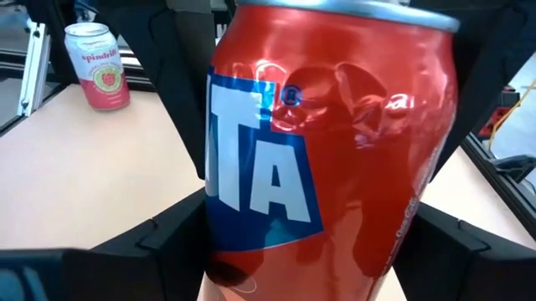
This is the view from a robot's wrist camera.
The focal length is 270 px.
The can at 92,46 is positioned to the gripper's left.
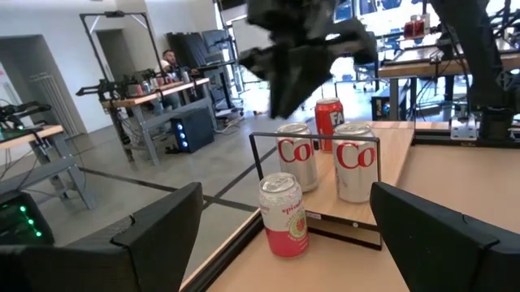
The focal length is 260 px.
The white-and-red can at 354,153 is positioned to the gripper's right.
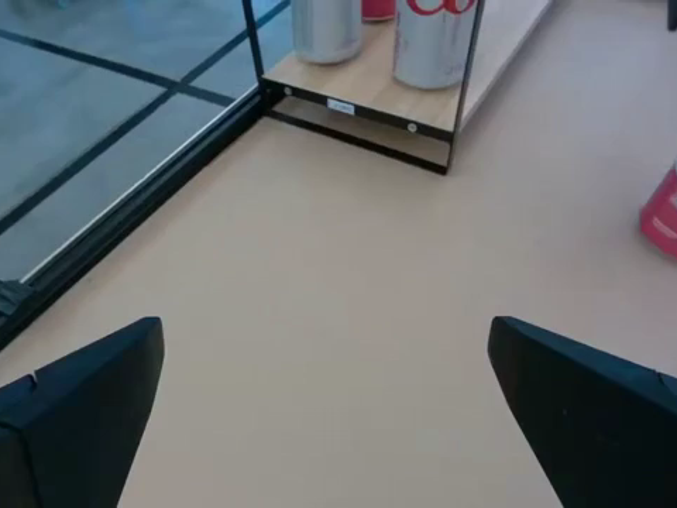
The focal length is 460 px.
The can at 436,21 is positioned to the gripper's right.
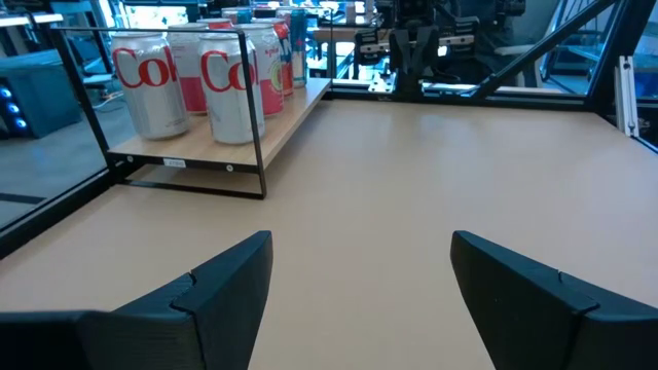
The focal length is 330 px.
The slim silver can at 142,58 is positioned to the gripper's left.
